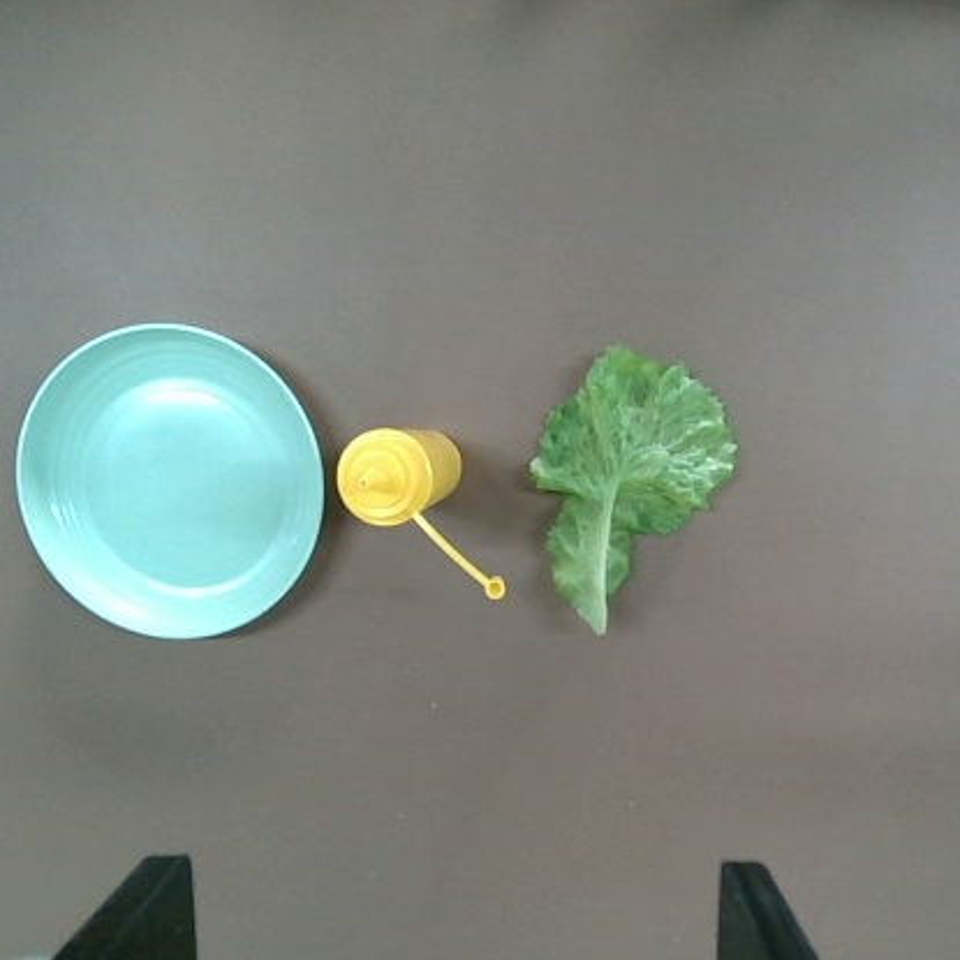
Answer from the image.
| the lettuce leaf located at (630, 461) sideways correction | Right 3.1 in. |
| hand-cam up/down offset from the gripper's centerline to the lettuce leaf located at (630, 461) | Up 2.9 in. |
